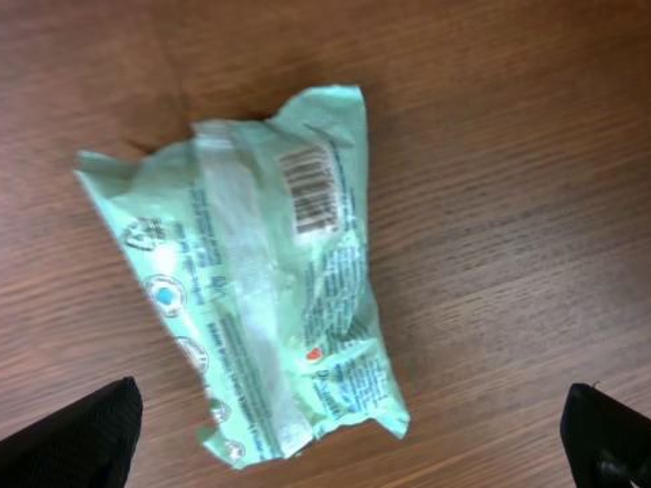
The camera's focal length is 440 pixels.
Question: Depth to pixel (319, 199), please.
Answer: Its depth is about 129 millimeters.

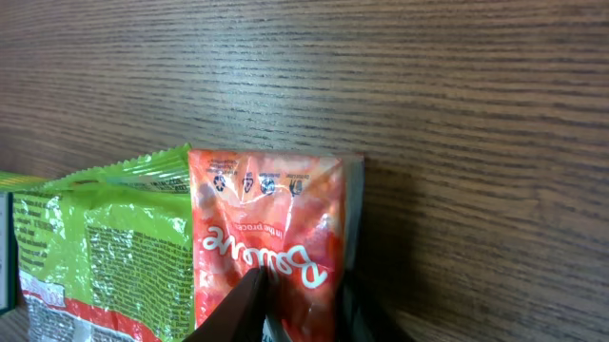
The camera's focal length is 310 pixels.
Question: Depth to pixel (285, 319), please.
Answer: Its depth is about 85 millimeters.

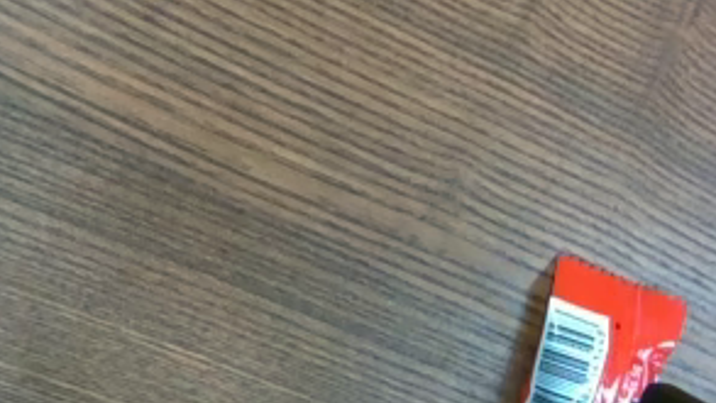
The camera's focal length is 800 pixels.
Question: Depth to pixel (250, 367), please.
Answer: Its depth is about 173 millimeters.

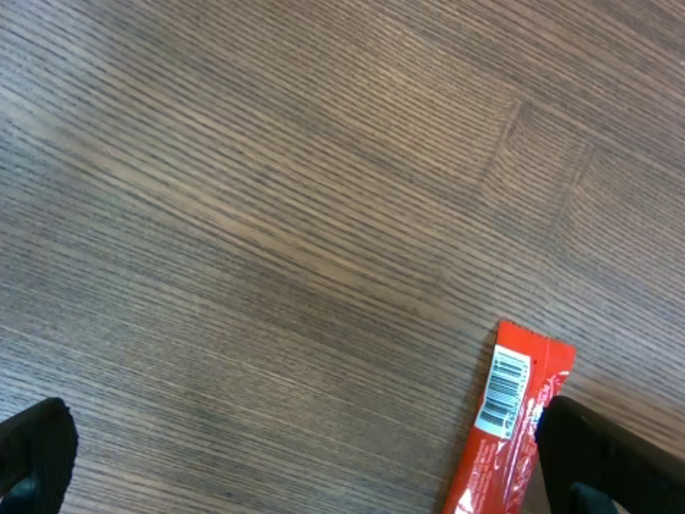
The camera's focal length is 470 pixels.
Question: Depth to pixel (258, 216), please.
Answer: Its depth is about 163 millimeters.

